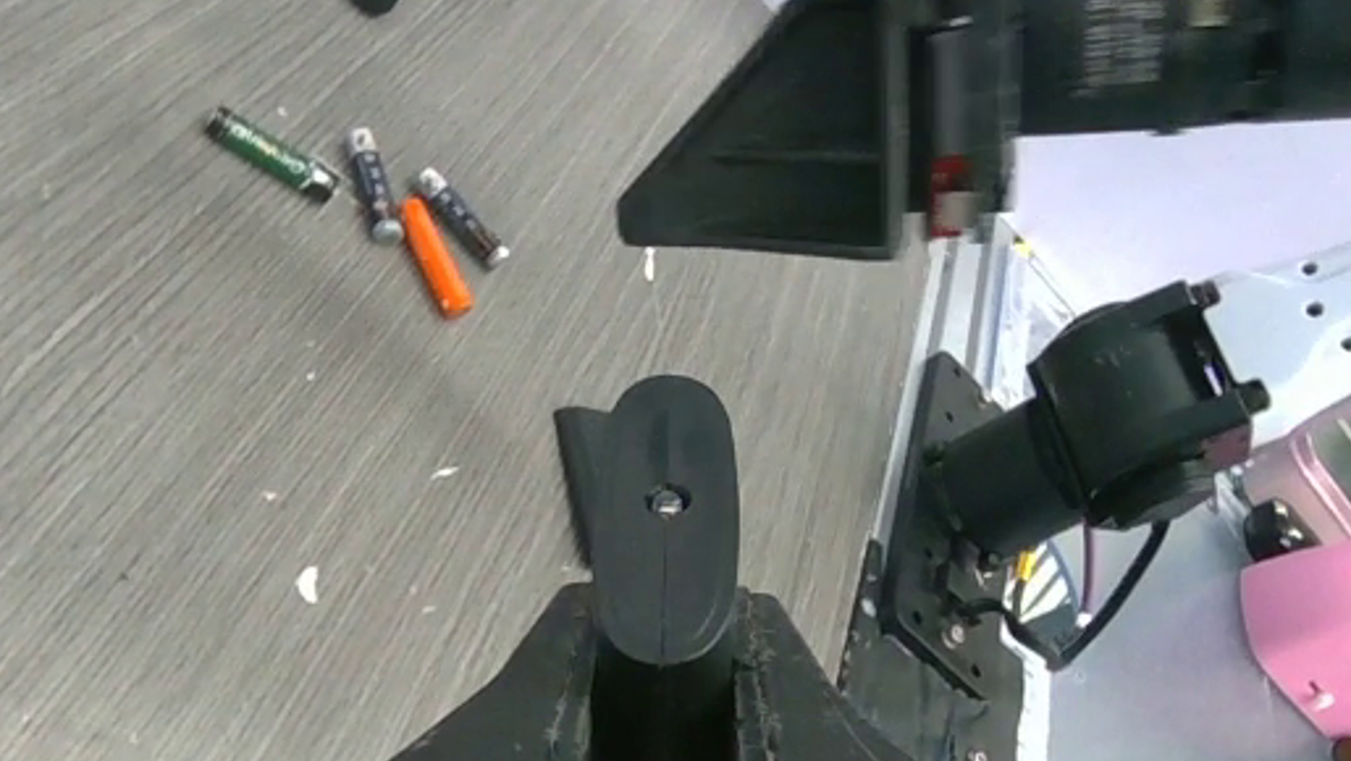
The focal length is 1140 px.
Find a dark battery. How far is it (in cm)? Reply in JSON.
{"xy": [452, 205], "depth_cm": 41.0}
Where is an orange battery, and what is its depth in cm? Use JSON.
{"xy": [444, 282], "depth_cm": 38.9}
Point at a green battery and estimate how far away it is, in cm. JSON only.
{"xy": [234, 132], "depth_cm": 35.7}
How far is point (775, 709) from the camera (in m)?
0.10
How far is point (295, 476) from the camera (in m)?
0.33
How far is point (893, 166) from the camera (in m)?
0.27
